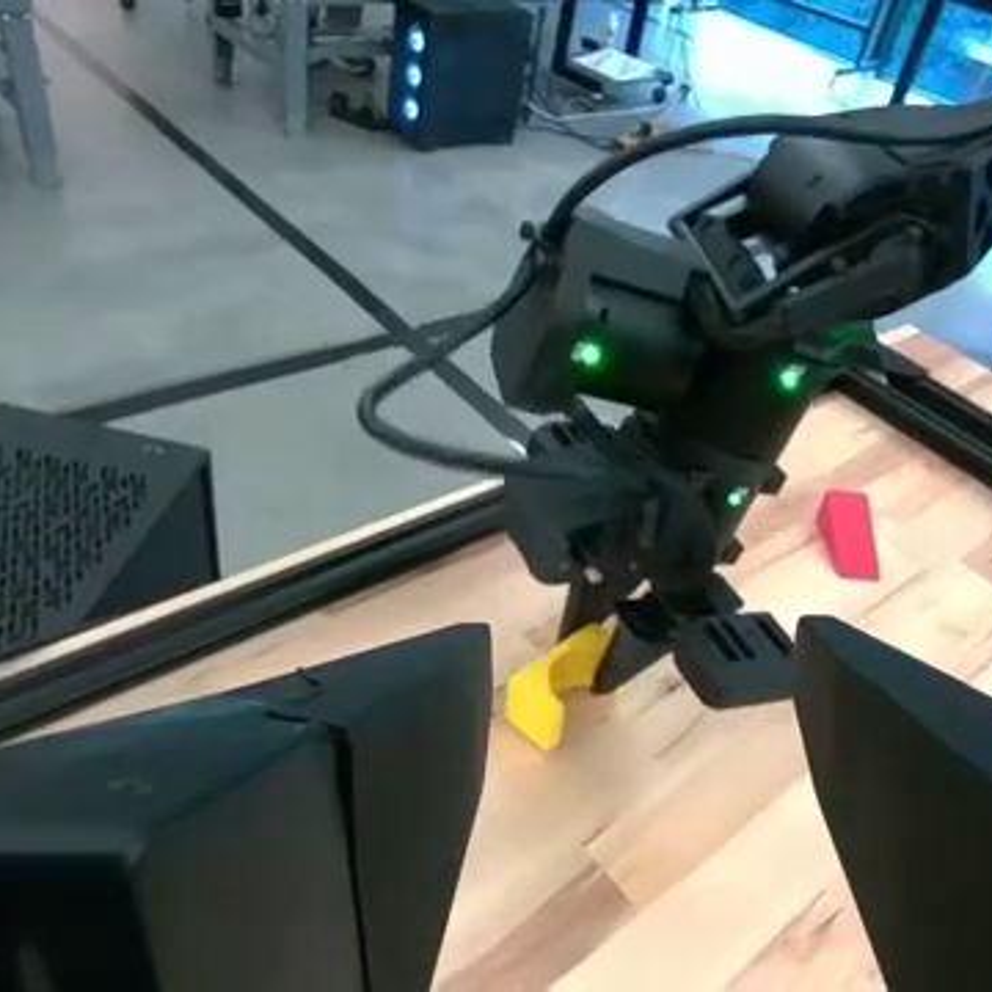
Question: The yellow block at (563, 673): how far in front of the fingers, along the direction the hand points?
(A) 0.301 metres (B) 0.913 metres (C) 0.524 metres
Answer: A

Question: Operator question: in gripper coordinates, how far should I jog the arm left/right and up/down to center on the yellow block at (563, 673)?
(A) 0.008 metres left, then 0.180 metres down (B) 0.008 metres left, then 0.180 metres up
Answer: A

